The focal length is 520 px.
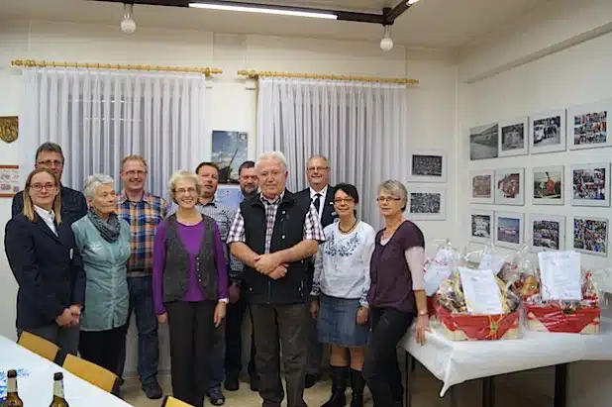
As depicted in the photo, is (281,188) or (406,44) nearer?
(281,188)

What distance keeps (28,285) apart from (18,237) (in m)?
0.26

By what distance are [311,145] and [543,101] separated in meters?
1.77

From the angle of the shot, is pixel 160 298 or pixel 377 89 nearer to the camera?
pixel 160 298

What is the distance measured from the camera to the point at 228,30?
13.7ft

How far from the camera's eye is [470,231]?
4.57 meters

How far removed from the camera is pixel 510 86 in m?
4.06

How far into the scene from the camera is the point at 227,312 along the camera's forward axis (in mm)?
3879

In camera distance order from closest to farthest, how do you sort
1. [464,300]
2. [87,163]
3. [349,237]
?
[464,300], [349,237], [87,163]

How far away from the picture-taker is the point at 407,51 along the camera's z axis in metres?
4.64

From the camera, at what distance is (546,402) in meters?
3.61

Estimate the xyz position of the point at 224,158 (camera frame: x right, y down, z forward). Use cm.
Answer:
(-67, -37, 428)

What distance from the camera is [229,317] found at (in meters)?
3.92

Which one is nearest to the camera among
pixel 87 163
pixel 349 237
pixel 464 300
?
pixel 464 300

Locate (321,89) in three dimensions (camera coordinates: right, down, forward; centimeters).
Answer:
(13, -96, 437)

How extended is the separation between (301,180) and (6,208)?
2.29 m

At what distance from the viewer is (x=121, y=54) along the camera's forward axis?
4094mm

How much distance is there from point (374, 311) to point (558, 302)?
985mm

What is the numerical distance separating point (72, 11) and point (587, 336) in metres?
3.94

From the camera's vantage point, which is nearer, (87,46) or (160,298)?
(160,298)

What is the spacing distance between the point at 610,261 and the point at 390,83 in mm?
2247

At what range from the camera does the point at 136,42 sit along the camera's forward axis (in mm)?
4109

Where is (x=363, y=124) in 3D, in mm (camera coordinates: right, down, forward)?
(494, -675, 4434)
